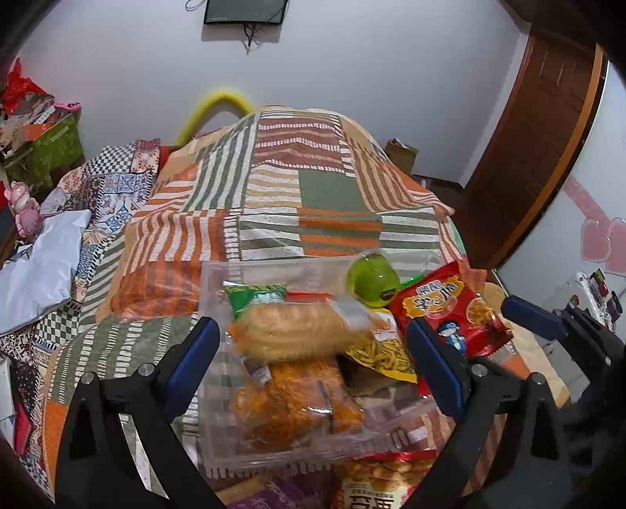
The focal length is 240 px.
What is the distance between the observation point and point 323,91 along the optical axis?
1175mm

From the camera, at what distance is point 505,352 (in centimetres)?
23.5

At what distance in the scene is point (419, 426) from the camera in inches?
6.47

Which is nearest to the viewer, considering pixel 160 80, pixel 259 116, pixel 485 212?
pixel 259 116

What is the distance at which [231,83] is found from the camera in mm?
1007

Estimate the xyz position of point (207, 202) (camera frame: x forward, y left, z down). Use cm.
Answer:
(33.0, 16.0, -7.6)

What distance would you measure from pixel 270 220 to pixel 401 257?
0.192 metres

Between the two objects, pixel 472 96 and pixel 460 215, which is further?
pixel 460 215

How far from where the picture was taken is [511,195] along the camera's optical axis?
1392 mm

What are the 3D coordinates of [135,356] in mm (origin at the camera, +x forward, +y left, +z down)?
(160, 164, 95)

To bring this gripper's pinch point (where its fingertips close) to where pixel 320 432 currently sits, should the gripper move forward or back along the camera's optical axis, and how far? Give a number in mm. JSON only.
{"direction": "back", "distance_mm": 37}

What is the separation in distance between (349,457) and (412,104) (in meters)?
1.788

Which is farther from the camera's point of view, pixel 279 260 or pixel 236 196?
pixel 236 196

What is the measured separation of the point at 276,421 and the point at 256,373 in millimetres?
31

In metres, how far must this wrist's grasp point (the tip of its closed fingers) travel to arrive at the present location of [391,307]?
0.114

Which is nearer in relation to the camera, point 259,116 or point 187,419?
point 187,419

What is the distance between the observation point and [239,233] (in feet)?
0.915

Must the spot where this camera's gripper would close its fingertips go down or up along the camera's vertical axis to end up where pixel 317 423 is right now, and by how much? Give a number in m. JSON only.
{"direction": "down", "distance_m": 0.047}

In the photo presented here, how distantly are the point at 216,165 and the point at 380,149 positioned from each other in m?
0.497

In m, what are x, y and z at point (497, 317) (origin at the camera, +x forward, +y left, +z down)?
(0.149, -0.150, 0.053)

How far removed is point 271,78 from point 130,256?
4.032 ft

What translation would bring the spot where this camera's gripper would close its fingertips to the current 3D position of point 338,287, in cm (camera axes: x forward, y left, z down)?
(15.8, -3.0, 0.7)

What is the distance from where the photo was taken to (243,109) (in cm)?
112.9

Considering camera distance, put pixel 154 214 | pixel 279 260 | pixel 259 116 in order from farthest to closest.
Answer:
pixel 259 116
pixel 154 214
pixel 279 260

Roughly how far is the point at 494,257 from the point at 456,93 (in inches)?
47.78

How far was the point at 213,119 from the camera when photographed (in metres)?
1.117

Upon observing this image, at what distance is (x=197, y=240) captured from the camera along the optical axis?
0.921ft
